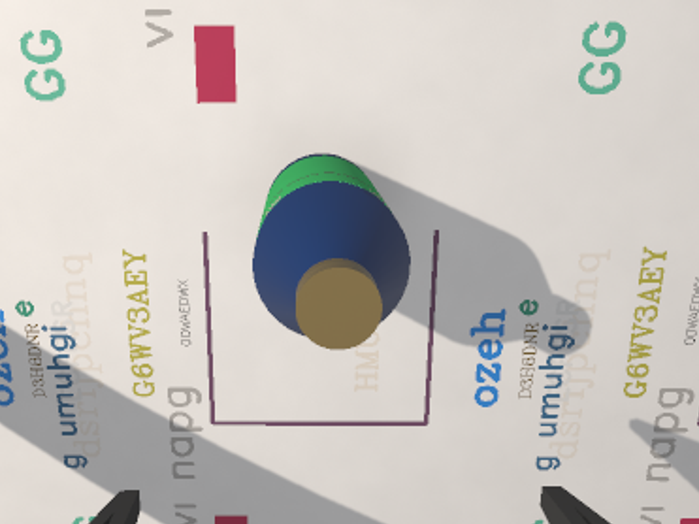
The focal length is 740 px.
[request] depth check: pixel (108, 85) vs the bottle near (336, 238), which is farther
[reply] As for pixel (108, 85) and the bottle near (336, 238), the farther away is pixel (108, 85).
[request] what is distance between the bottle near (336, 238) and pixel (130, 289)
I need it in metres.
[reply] As the crow flies, the bottle near (336, 238) to pixel (130, 289) is 0.216 m.
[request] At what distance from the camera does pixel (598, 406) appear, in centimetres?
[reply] Relative to the camera, pixel (598, 406) sits at a depth of 49.0 cm.
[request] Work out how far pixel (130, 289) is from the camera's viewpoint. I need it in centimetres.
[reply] The camera is separated from pixel (130, 289) by 45.0 cm.
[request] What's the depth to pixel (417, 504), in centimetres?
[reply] The camera is separated from pixel (417, 504) by 50.0 cm.
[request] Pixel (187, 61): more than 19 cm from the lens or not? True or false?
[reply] True.
